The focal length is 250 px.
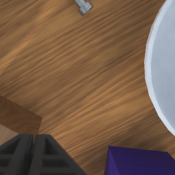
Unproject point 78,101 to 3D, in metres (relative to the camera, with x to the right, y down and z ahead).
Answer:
(-0.008, 0.012, 0.227)

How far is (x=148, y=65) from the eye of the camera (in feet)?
0.56

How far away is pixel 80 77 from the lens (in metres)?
0.22

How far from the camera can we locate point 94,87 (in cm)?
22.6

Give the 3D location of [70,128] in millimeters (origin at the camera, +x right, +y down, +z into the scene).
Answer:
(-16, 38, 232)

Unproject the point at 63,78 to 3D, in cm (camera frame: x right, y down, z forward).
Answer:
(-2.2, -0.8, 22.2)

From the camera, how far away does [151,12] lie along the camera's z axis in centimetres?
21.7

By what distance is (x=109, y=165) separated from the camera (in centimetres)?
22.4

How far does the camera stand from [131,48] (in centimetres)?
22.2

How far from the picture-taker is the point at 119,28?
217 mm

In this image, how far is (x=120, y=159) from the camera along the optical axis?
215 millimetres

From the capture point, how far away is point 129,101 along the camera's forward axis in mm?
231
